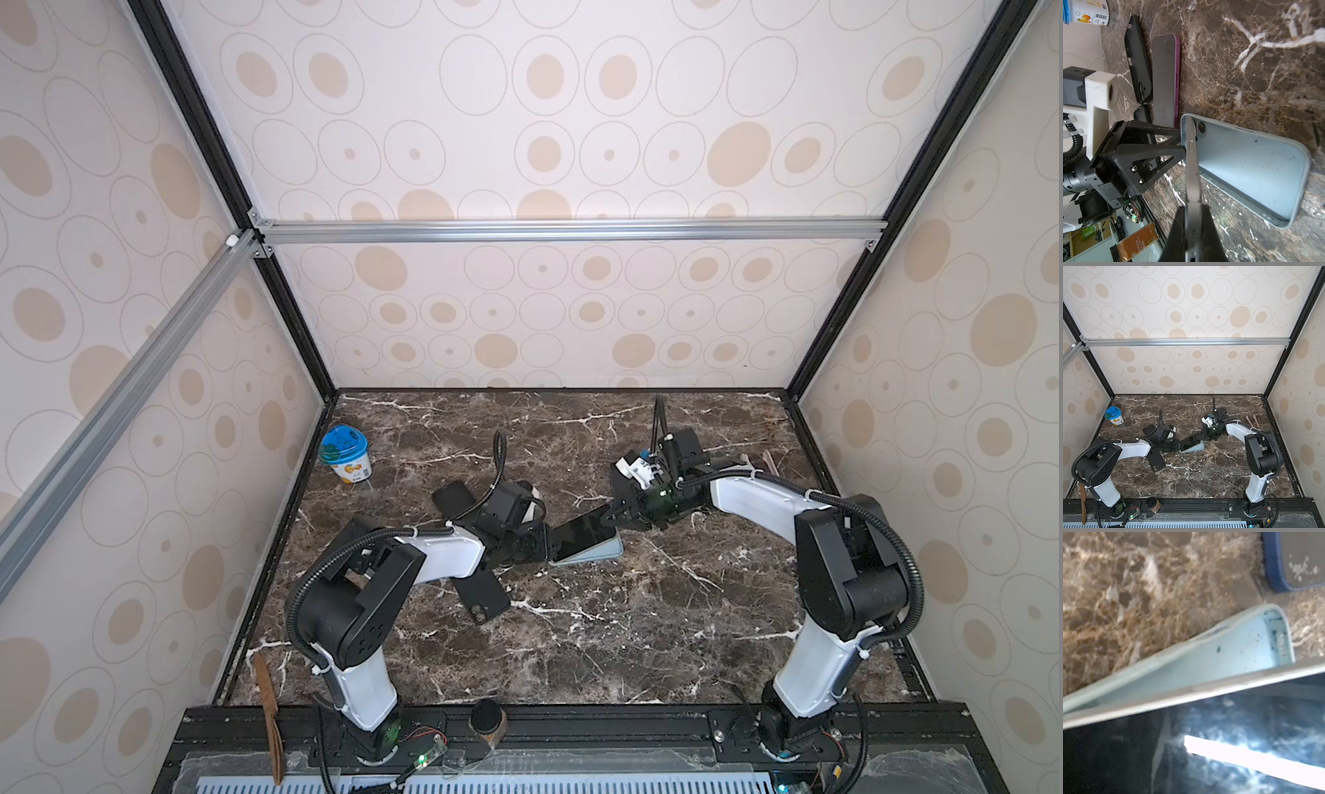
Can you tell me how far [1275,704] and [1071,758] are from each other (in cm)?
4.9

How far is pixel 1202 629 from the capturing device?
0.516 feet

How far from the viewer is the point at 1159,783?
90 mm

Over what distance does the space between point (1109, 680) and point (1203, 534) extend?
75 mm

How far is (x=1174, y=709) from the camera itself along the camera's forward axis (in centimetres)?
8.8

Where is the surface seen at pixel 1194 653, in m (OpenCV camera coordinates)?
(-0.001, -0.003, 0.150)

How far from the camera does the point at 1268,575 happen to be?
19.5 centimetres

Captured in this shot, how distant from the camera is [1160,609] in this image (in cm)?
13.9

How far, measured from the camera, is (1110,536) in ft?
0.393

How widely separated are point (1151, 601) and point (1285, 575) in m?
0.082

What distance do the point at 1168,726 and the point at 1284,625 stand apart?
11.9 cm

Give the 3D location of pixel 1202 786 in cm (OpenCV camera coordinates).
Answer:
(0.1, 2.8, 9.3)

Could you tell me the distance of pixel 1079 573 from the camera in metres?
0.110

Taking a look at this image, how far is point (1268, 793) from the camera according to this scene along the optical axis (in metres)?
0.098

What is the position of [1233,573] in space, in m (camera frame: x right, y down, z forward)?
(0.015, -0.037, 0.175)

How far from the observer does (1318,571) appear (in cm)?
21.8

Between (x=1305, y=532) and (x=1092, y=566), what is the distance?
129mm

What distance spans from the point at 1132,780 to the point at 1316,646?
0.555ft
